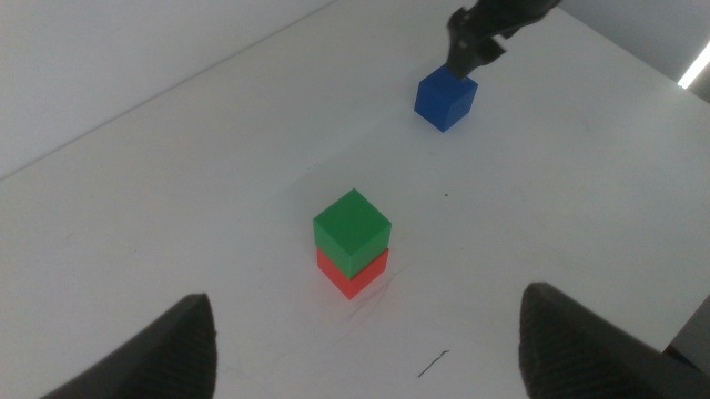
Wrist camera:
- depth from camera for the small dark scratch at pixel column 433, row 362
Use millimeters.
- About 483 millimeters from the camera.
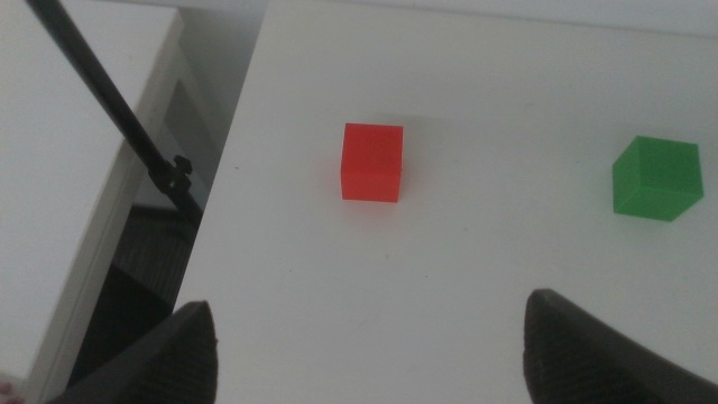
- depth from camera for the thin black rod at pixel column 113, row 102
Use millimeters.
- About 408 millimeters from the camera.
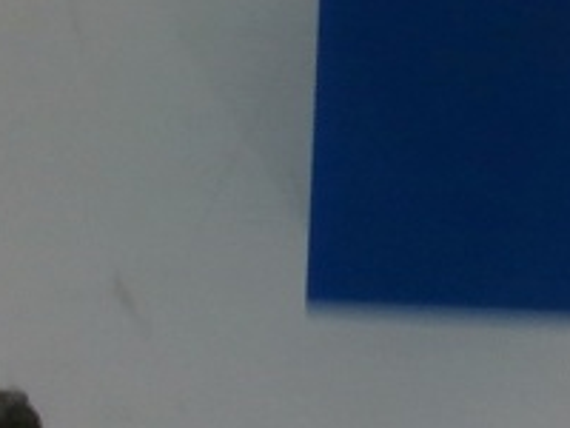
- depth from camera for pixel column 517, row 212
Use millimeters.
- About 185 millimeters from the camera.
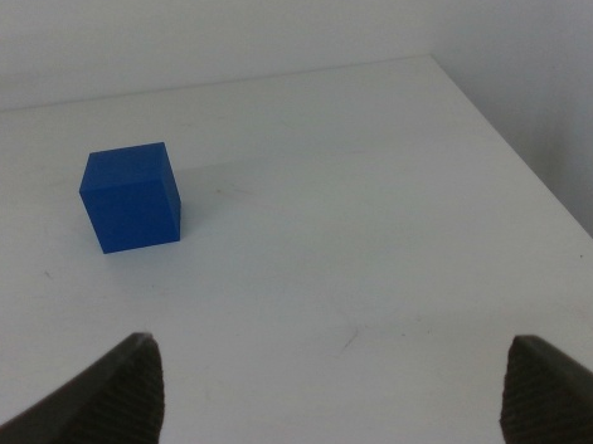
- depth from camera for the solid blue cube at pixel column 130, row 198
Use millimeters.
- About 362 millimeters from the camera.
